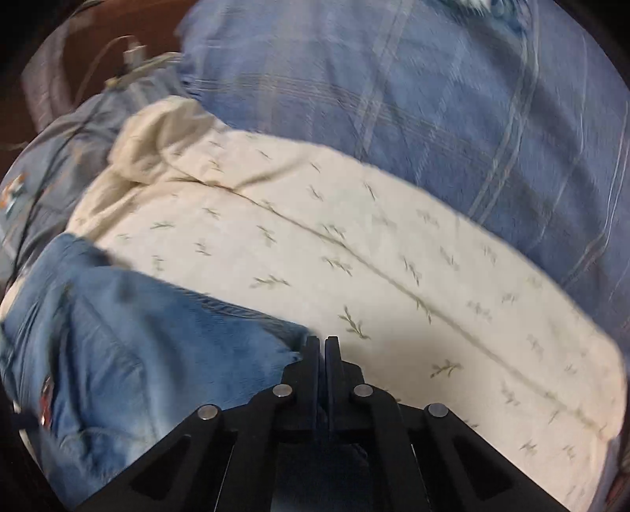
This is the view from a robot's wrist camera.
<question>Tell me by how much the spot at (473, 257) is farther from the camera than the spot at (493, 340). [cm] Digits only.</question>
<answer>4.5</answer>
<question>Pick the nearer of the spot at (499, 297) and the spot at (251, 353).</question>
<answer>spot at (251, 353)</answer>
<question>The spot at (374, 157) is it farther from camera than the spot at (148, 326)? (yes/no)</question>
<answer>Yes</answer>
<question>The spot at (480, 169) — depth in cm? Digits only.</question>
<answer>18.7</answer>
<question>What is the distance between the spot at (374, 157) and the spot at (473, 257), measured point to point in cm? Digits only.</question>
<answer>15.0</answer>
